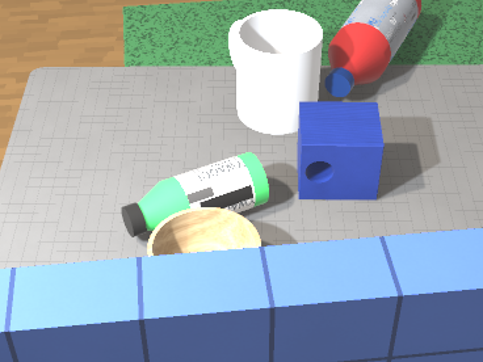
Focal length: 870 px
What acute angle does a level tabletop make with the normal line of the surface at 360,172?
0 deg.
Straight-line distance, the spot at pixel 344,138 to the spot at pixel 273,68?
4.6 inches.
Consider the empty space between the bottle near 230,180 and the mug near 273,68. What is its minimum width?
3.3 inches.
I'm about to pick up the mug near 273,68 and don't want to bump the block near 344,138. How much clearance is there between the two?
1.5 inches.
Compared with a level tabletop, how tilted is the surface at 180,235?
71 deg.
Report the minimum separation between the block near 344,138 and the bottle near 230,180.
1.4 inches.
